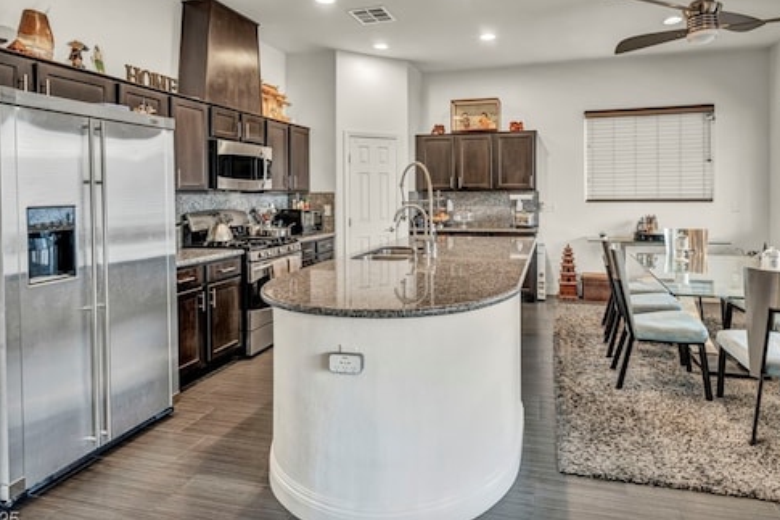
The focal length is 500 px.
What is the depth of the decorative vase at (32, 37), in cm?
291.8
